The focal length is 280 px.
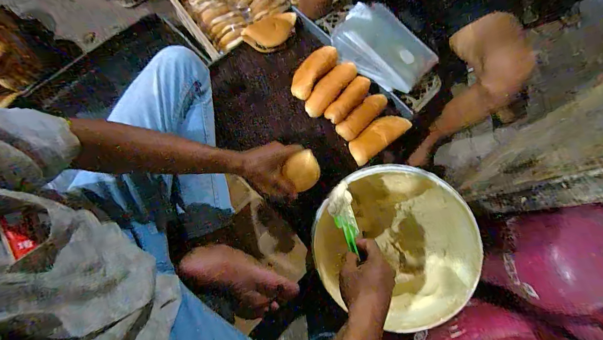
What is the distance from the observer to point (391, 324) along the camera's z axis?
21.30 inches

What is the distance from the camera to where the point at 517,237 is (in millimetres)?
590

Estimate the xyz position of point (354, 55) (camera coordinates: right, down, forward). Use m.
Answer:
(0.133, -0.286, 0.697)

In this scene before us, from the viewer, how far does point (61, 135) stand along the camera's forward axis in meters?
0.346

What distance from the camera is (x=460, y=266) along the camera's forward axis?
1.789ft

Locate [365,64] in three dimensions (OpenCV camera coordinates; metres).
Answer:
(0.161, -0.265, 0.701)

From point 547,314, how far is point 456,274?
6.23 inches

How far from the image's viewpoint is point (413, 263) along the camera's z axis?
1.930 ft

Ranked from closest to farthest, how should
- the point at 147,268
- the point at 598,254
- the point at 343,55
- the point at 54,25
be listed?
the point at 147,268 < the point at 598,254 < the point at 343,55 < the point at 54,25

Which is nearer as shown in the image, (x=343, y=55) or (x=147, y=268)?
(x=147, y=268)

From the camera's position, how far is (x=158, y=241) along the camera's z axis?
48.9 centimetres

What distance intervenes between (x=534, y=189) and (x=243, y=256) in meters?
0.560

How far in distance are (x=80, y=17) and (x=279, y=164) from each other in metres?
1.132

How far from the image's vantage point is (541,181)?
48.7 cm

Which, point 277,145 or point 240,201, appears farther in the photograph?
point 240,201

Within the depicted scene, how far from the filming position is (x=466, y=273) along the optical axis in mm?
529

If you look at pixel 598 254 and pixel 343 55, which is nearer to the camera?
pixel 598 254

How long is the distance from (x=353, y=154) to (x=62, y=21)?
48.45 inches

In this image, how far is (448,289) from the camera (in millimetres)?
555

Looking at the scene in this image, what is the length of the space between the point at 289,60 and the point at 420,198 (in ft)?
1.549

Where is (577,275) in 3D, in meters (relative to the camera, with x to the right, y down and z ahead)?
(0.501, 0.192, 0.506)

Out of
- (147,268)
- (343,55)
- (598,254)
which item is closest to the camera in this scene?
(147,268)

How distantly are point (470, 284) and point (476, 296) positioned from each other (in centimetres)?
11.8
